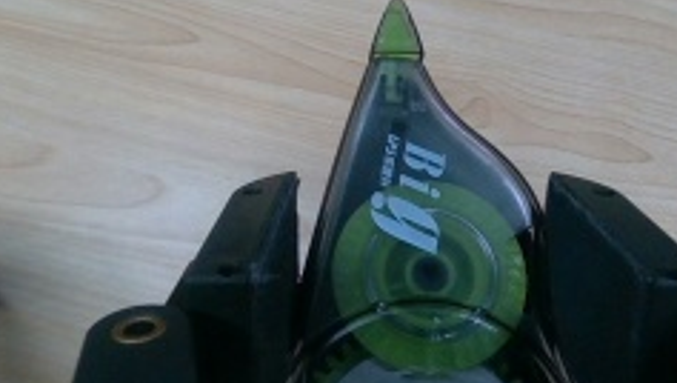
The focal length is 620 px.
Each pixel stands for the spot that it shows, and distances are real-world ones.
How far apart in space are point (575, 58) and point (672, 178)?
56mm

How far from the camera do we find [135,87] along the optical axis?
221 millimetres

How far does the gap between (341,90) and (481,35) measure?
2.27 inches

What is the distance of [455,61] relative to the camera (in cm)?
22.3

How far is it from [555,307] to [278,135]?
131 millimetres

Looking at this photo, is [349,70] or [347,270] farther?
[349,70]

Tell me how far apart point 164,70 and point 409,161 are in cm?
15.7

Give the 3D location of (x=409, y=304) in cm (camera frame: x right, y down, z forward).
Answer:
(1.0, 1.5, 8.4)

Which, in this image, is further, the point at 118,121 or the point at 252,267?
the point at 118,121

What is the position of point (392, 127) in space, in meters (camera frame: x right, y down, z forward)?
(0.008, -0.010, 0.094)

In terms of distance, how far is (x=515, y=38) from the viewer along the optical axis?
0.747ft

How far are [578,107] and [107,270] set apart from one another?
0.161m

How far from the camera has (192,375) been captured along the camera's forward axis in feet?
0.201

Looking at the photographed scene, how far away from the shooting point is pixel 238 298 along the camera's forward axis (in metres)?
0.072

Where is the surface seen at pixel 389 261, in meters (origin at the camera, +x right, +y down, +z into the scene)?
(0.007, 0.010, 0.086)

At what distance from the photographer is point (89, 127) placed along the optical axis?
8.33 inches

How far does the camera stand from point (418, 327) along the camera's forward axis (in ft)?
0.273

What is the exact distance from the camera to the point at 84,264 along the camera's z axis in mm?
185

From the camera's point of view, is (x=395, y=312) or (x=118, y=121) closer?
(x=395, y=312)

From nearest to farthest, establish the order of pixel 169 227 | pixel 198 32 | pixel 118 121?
pixel 169 227 < pixel 118 121 < pixel 198 32

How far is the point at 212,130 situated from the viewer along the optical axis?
0.210 m

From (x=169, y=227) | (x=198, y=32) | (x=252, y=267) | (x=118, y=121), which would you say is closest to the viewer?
(x=252, y=267)

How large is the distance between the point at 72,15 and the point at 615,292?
8.95 inches
